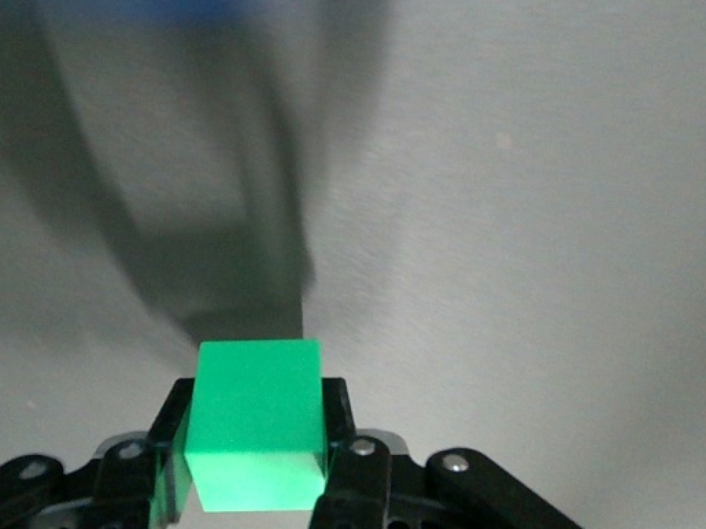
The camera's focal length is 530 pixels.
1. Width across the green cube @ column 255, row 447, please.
34 millimeters.
